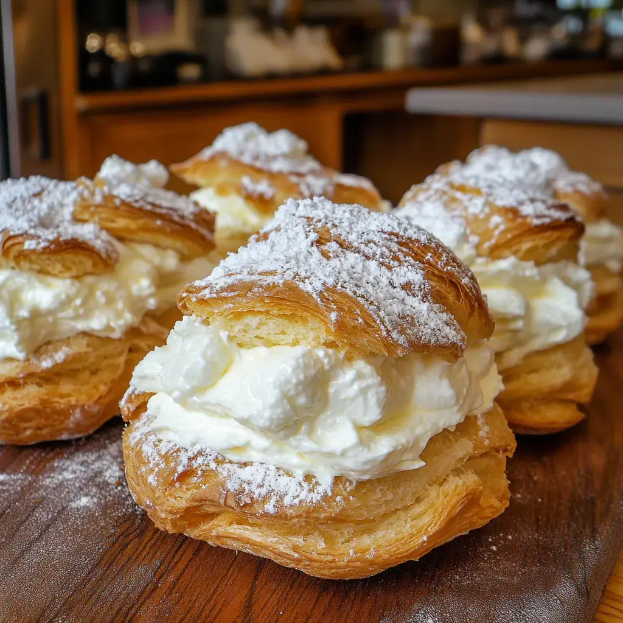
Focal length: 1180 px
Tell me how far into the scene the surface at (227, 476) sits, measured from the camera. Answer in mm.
293
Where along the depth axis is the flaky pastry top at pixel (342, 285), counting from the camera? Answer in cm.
29.2
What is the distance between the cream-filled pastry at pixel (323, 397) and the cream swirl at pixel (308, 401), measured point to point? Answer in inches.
0.2
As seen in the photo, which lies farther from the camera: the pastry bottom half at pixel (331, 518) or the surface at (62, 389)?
surface at (62, 389)
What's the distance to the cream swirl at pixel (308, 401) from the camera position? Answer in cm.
28.3
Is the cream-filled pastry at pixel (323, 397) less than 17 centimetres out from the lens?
No
